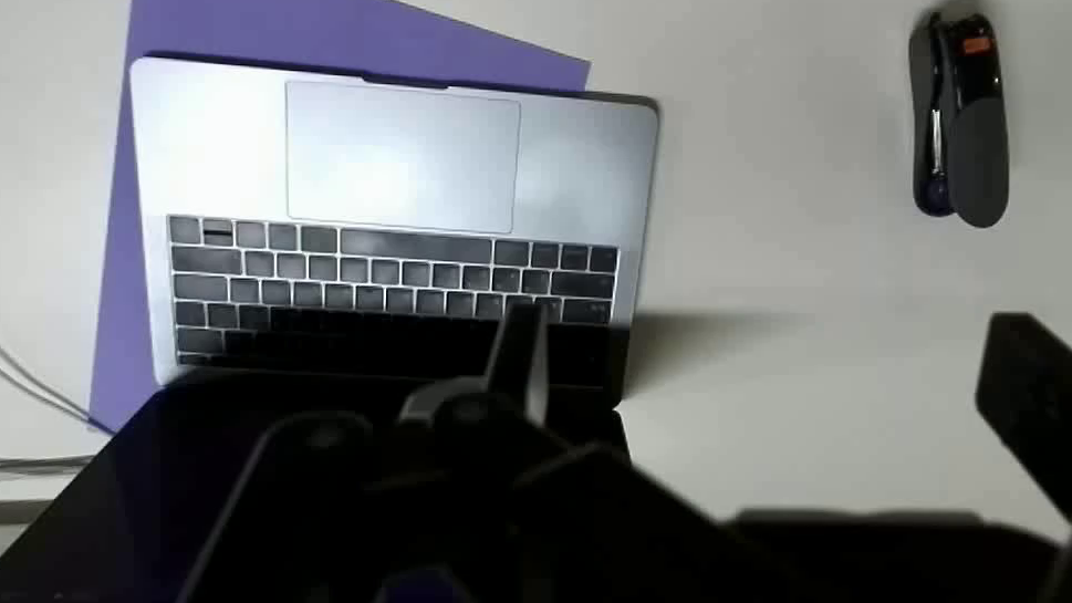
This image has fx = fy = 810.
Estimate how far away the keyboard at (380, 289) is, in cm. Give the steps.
Physical size ~ 27.6 cm
Opposite edges: (173, 289), (614, 289)
Size in pixels = 614 - 173 = 441 px
Distance from the camera = focal length * physical size / size in pixels = 810 * 27.6 / 441 = 50.7 cm
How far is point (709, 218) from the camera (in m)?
0.536
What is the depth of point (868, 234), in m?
0.553
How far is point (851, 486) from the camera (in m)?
0.625
